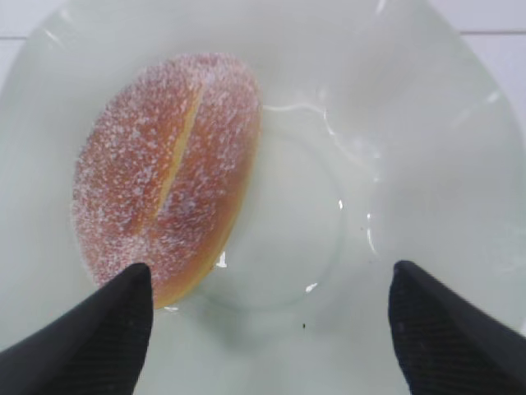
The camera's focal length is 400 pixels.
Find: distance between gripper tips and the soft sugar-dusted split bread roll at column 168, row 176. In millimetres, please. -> About 59 mm.
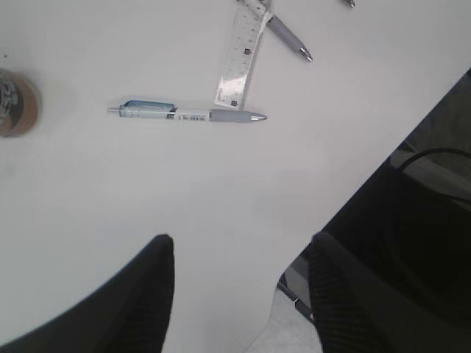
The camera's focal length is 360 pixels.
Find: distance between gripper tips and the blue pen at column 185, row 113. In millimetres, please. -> About 237 mm.
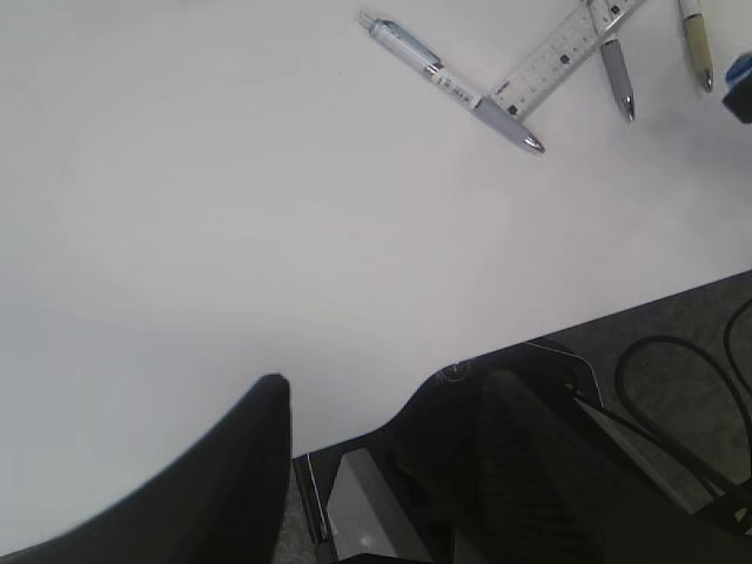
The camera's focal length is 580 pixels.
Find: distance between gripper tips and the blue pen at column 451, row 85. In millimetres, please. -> About 297 mm.
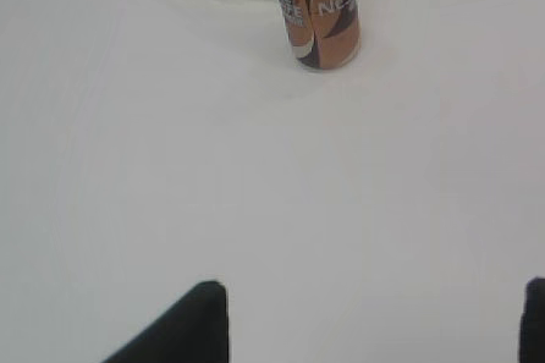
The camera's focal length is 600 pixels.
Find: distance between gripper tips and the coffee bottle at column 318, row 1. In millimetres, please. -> About 344 mm.
